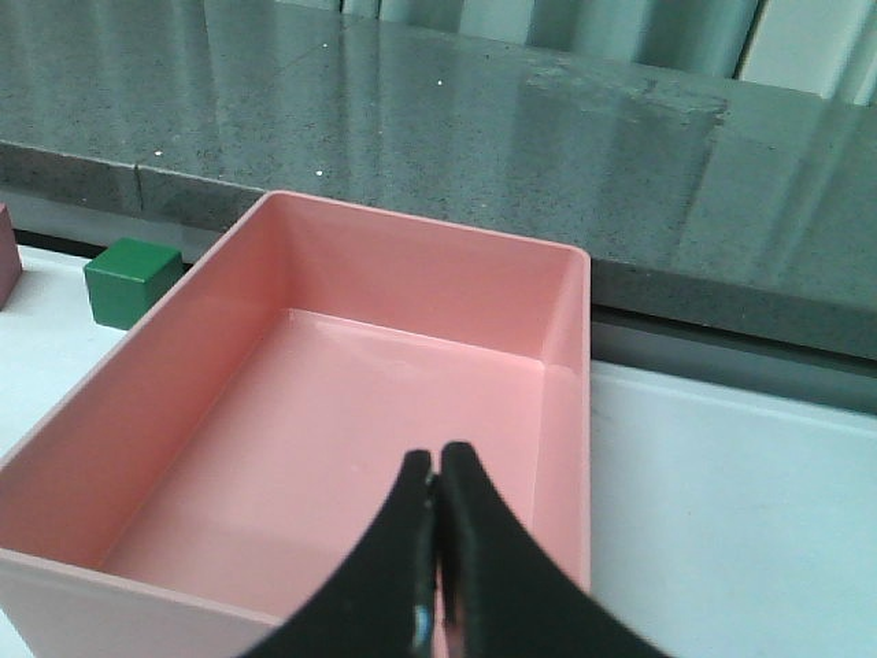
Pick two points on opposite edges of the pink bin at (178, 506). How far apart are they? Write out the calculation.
True size ≈ 25.5 cm
Opposite edges: (39, 424), (585, 424)
Size in the image = 585 - 39 = 546 px
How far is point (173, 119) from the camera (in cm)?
60.3
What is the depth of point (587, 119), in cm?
76.4
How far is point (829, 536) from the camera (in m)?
0.432
